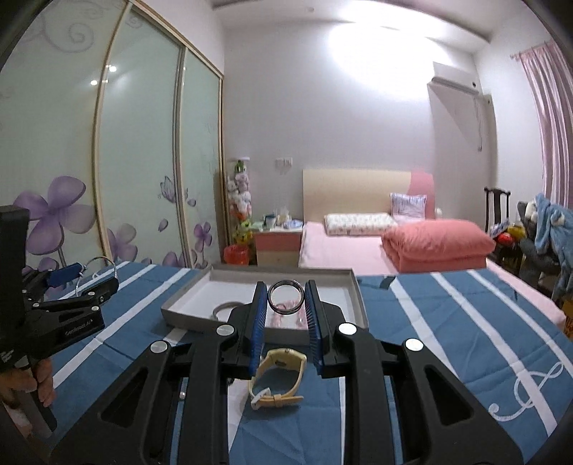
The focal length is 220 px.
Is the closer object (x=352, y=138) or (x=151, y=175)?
(x=151, y=175)

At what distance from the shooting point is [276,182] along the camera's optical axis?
2.31 m

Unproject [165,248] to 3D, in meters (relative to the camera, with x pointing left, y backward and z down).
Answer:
(0.860, -1.398, 0.114)

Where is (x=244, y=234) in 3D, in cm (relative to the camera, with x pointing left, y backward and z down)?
(42.7, -221.5, 2.1)

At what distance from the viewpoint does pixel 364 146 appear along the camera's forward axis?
82.85 inches

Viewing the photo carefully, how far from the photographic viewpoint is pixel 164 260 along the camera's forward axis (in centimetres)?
138.9

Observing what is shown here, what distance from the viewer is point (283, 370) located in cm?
23.7

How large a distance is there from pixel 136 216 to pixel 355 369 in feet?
4.60

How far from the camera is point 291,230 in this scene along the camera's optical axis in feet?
6.74

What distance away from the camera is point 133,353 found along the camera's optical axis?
9.12 inches

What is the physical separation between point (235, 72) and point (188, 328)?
8.931 feet

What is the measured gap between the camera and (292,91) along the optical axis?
205.4 cm

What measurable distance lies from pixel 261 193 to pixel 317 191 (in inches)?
23.66

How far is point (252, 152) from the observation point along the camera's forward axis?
2.27 meters

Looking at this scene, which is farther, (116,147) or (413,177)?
(413,177)

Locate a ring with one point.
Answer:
(286, 297)

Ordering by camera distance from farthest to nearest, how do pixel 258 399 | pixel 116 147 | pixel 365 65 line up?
1. pixel 365 65
2. pixel 116 147
3. pixel 258 399

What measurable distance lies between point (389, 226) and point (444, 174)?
116.5 centimetres
